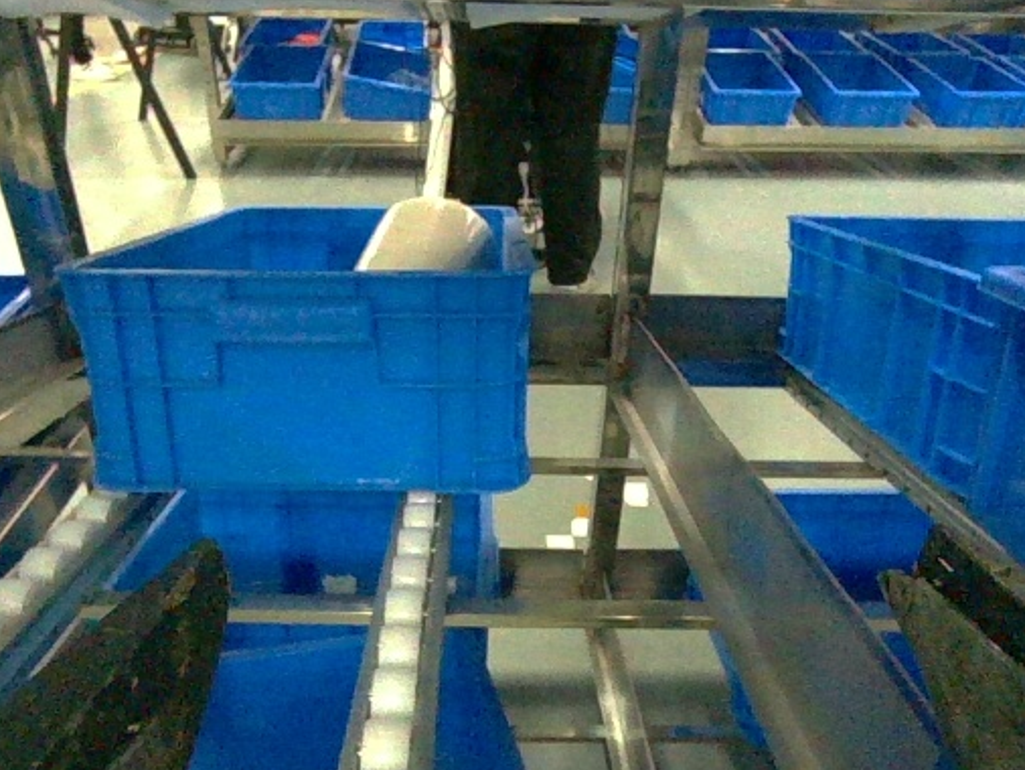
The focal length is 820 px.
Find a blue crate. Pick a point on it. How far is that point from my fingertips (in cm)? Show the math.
Where the fingertips would meet: at (571, 569), depth ≈ 10.0 cm
Blue crate: at (254, 365), depth ≈ 55.2 cm
Forward = object depth - fingertip depth = 55.2 - 10.0 = 45.2 cm
Right of the fingertips ≈ -17.4 cm
Down from the fingertips ≈ -3.5 cm
Straight-line distance = √(forward² + right² + down²) = √(45.2² + (-17.4)² + (-3.5)²) = 48.6 cm
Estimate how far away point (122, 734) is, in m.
0.077
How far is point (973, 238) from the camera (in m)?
0.945
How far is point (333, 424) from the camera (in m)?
0.568
